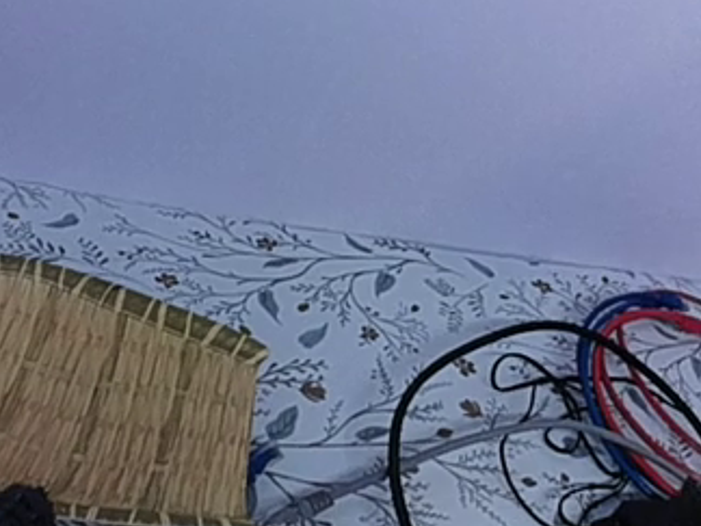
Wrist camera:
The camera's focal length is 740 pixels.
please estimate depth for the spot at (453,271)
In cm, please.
59.9
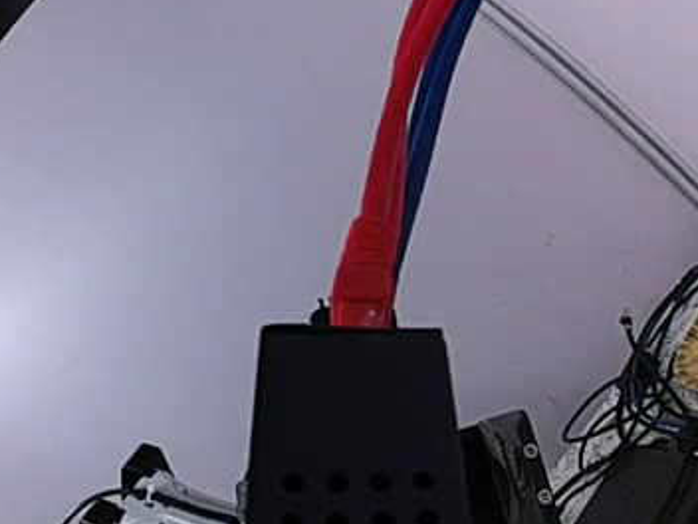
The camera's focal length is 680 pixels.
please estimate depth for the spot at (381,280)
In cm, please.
11.0
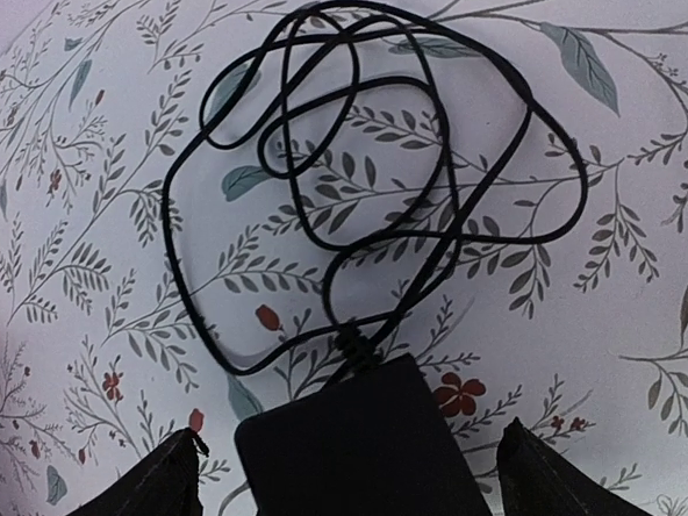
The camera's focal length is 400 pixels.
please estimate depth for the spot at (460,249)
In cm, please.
11.1
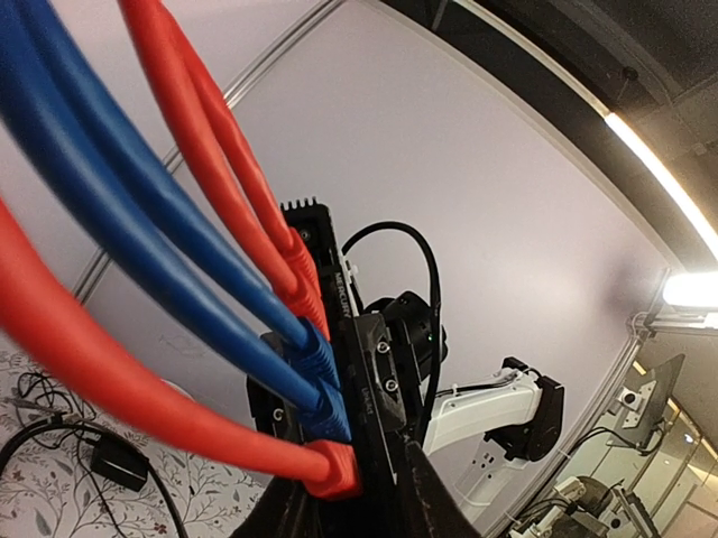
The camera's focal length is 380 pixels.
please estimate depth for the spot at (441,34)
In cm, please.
218.7
